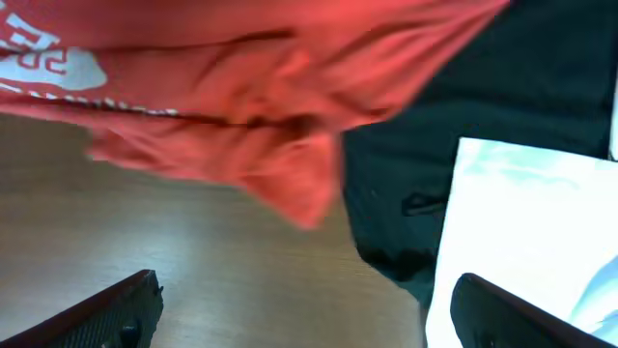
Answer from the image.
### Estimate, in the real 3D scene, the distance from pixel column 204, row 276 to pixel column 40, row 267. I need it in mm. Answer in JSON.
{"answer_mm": 282}

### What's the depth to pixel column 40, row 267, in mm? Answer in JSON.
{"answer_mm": 455}

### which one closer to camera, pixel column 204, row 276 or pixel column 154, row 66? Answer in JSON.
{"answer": "pixel column 154, row 66"}

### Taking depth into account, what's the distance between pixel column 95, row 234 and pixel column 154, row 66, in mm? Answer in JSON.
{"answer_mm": 258}

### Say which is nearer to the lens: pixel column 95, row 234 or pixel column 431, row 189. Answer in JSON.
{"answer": "pixel column 431, row 189"}

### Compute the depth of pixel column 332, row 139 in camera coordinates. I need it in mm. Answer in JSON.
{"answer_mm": 297}

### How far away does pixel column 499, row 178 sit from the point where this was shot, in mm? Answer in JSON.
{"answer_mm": 255}

